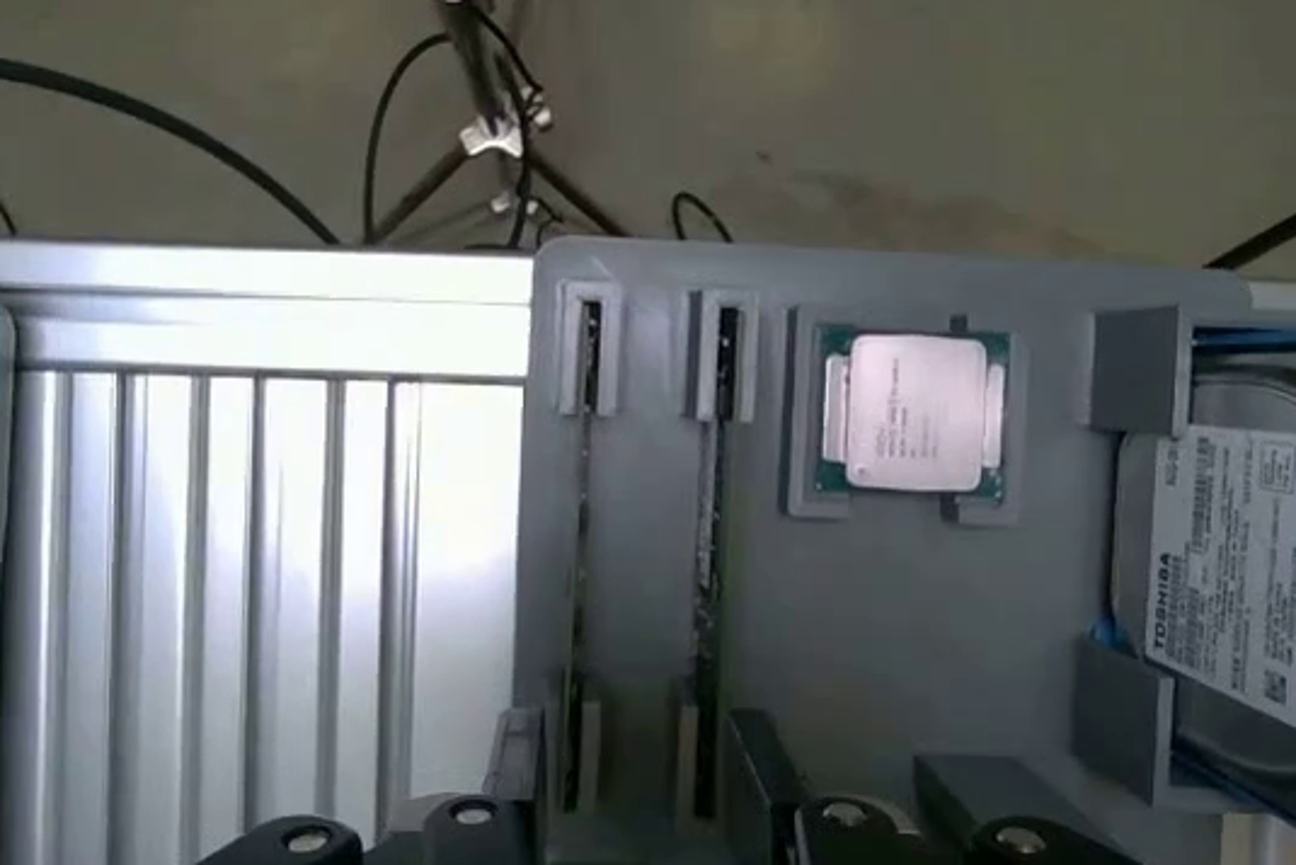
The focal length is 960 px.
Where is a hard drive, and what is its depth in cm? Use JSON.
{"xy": [1258, 502], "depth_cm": 21.3}
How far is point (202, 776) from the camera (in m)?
0.28
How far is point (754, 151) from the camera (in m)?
1.13
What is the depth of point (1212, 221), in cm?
113.8
